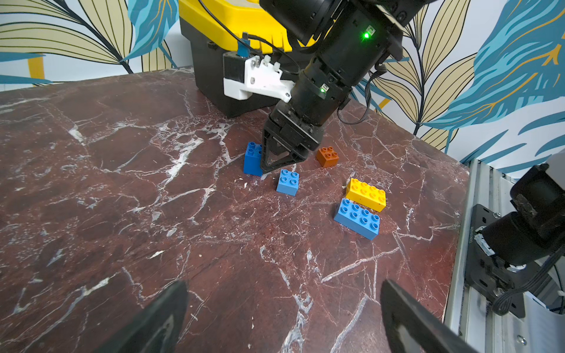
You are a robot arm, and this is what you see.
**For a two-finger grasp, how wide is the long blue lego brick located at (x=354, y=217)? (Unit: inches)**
1.4

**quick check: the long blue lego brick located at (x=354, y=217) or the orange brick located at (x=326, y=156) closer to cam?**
long blue lego brick

